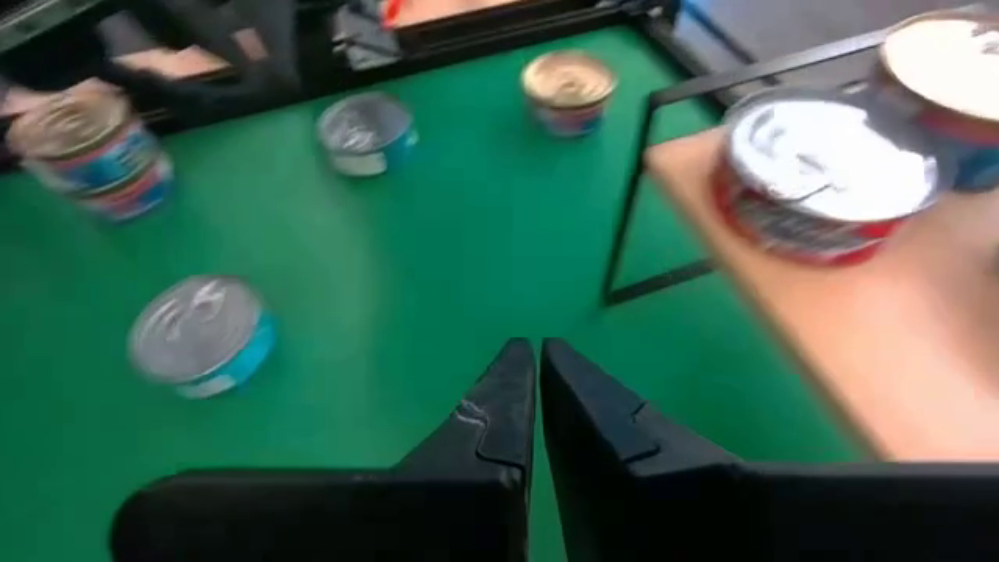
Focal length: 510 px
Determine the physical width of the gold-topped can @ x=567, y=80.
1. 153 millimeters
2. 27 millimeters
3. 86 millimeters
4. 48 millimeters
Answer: 3. 86 millimeters
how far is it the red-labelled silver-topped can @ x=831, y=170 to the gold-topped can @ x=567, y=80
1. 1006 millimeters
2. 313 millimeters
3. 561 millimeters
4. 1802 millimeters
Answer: 2. 313 millimeters
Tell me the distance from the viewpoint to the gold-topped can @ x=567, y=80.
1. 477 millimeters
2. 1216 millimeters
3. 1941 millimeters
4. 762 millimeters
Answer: 1. 477 millimeters
